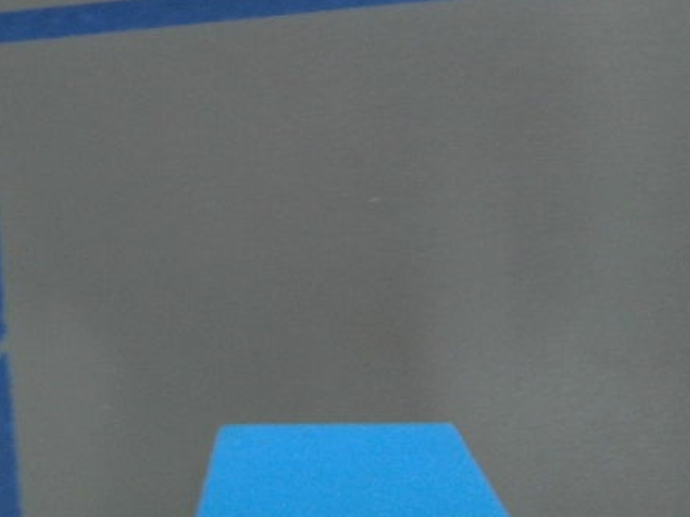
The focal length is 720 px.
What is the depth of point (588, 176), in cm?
21.2
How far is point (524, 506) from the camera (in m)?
0.214
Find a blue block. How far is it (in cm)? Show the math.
Location: (286, 485)
Opposite edges: (204, 485), (488, 485)
Size in pixels = 488 - 204 = 284 px
Actual size ≈ 4.8 cm
Distance from the camera = focal length · actual size / size in pixels = 720 · 4.8 / 284 = 12.2 cm
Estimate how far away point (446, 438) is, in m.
0.137
